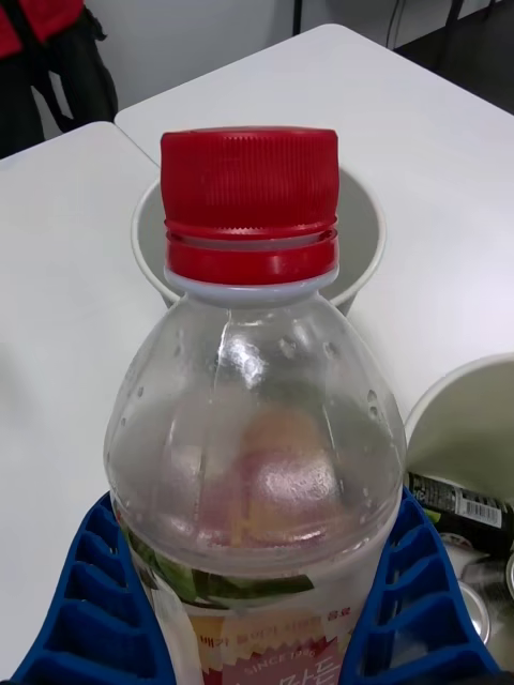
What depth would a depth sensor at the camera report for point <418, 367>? Approx. 52 cm
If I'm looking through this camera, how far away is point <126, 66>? Approx. 155 cm
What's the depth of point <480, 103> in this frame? Approx. 80 cm
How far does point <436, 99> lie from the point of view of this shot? Approx. 81 cm
